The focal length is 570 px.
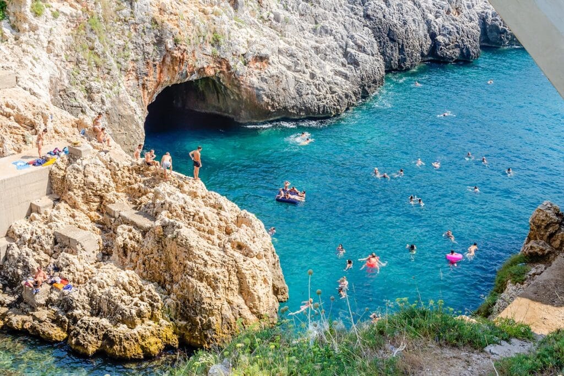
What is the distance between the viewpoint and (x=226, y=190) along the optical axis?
3278 cm

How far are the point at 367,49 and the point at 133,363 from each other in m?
36.7

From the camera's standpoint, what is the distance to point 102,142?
82.5 ft

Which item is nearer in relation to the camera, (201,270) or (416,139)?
(201,270)

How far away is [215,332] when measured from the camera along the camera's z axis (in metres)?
20.3

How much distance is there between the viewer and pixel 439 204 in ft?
105

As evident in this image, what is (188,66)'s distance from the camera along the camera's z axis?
35.8m

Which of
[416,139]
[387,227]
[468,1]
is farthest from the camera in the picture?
[468,1]

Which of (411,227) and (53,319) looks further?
(411,227)

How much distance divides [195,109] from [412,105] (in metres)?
17.2

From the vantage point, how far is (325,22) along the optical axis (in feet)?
153

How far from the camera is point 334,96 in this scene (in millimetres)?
43750

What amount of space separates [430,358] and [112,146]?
59.9 feet

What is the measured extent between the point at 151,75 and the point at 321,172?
38.7 feet

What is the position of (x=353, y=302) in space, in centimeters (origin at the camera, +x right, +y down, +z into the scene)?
(302, 481, 2408)

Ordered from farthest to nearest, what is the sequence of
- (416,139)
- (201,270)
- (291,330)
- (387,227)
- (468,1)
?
(468,1) → (416,139) → (387,227) → (201,270) → (291,330)

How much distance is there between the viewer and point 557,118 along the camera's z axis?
44.1 m

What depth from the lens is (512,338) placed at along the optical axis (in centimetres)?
1356

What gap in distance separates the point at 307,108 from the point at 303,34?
20.3ft

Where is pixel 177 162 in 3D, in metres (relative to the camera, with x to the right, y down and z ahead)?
(-6.59, -1.59, 36.03)

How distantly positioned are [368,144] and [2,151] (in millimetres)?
23562

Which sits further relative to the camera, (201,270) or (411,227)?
(411,227)

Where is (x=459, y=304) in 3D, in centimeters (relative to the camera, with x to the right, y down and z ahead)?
(753, 495, 2433)
